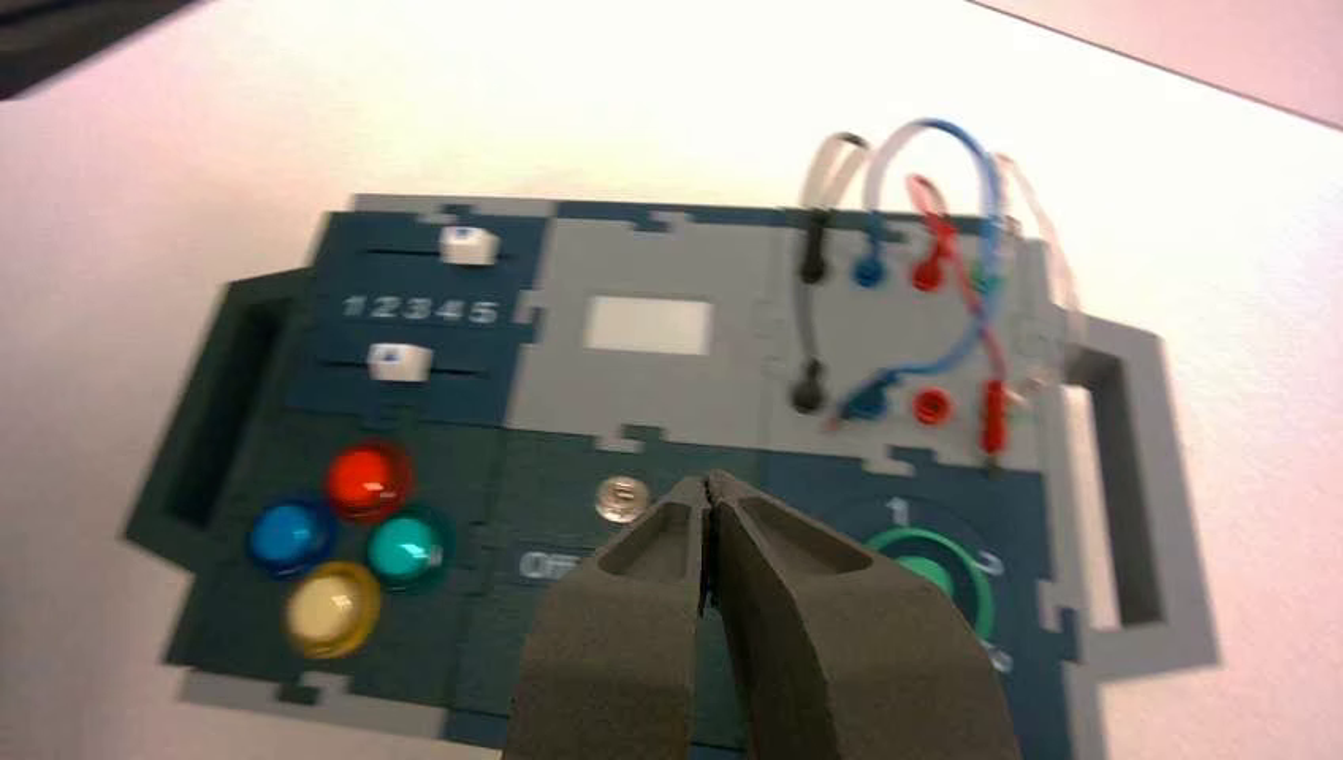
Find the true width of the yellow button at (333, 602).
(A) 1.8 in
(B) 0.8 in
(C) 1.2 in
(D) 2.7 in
C
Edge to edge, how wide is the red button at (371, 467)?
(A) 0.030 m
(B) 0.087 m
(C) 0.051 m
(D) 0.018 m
A
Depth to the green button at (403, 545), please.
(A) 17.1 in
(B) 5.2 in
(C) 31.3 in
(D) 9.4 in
D
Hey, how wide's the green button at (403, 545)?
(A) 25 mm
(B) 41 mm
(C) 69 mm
A
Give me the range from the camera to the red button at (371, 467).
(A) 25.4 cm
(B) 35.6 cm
A
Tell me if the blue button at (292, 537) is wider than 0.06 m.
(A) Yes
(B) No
B
